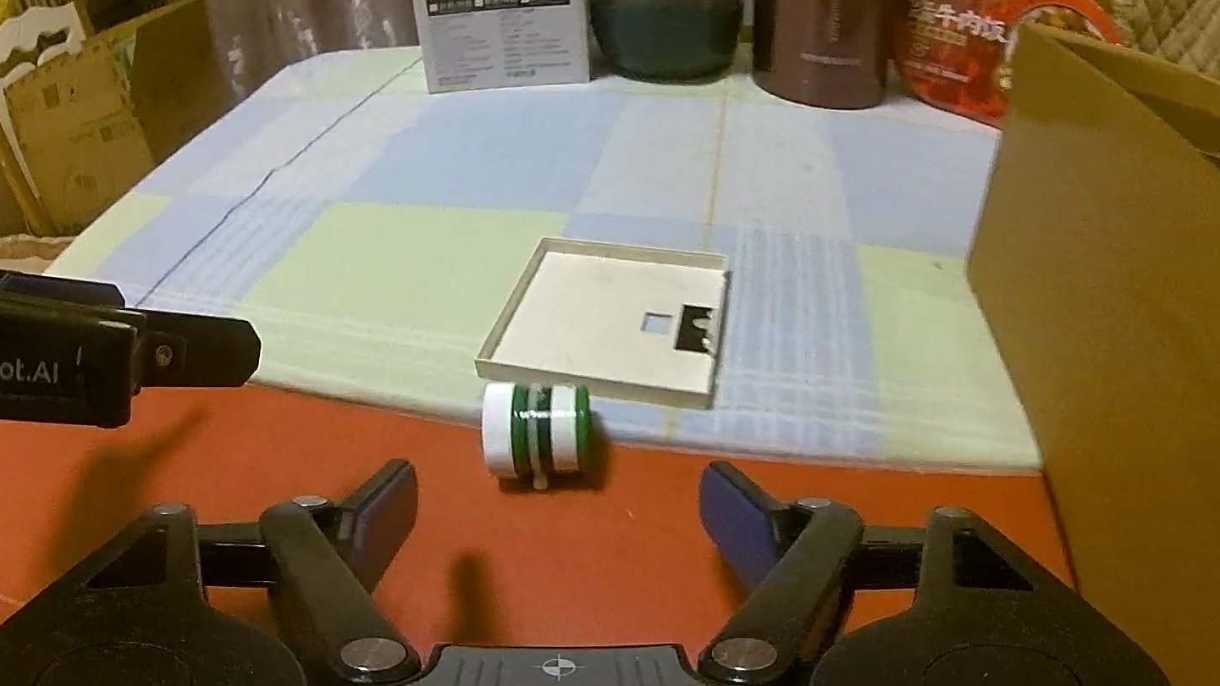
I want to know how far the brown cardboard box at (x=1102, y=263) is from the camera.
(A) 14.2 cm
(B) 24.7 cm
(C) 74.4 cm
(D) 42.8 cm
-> (A) 14.2 cm
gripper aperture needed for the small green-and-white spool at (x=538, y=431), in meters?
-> 0.033 m
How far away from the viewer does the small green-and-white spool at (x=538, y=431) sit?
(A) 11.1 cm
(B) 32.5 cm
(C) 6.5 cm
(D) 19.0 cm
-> (D) 19.0 cm
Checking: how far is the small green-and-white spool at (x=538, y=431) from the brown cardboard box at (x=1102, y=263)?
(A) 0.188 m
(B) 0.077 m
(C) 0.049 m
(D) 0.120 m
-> (A) 0.188 m
